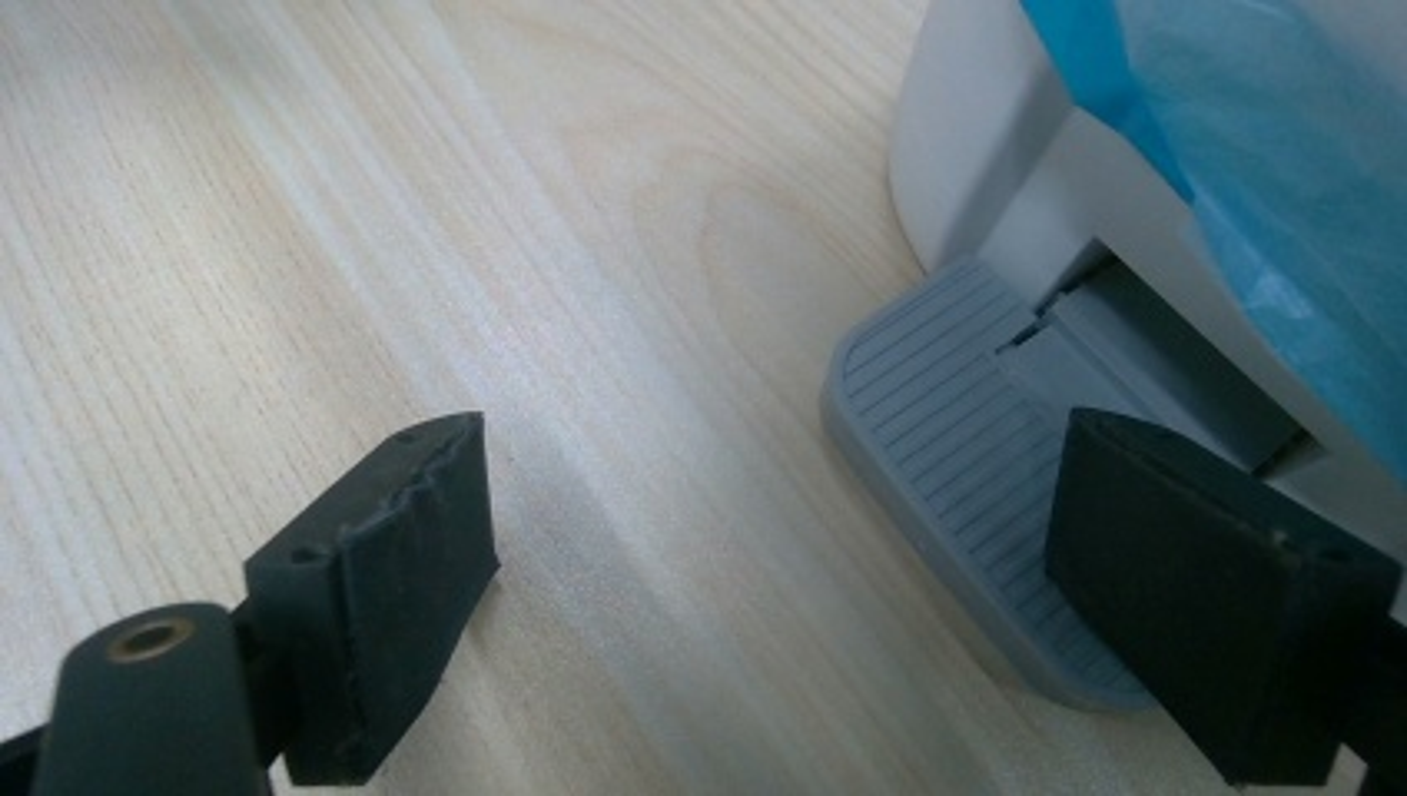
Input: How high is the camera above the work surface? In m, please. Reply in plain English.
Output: The camera is at 0.109 metres.
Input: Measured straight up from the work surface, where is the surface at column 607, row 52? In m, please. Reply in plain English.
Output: Its height is 0.000 metres.
